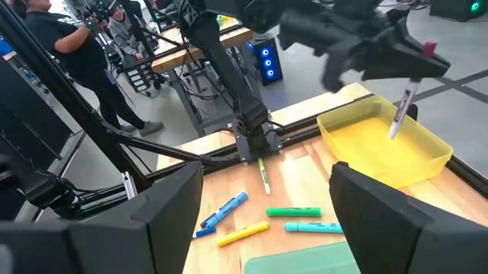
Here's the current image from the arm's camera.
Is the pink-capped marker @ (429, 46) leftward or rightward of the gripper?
Right
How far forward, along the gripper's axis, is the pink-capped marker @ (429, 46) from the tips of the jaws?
203 mm
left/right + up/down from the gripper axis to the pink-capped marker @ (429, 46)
Right 202 mm; up 54 mm
